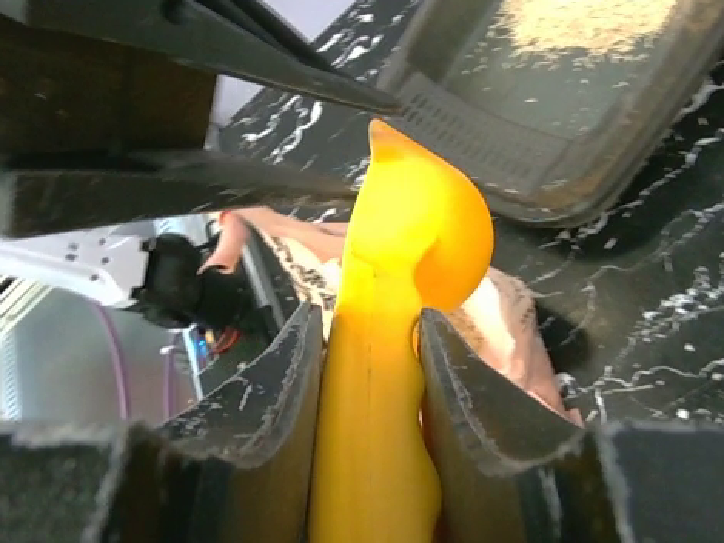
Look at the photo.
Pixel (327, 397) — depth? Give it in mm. Approx. 115 millimetres
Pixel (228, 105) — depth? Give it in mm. Approx. 834 millimetres
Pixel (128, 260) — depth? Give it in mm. Approx. 576 millimetres
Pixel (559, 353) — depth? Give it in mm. Approx. 493 millimetres
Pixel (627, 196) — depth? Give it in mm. Approx. 494 millimetres
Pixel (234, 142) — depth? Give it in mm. Approx. 805 millimetres
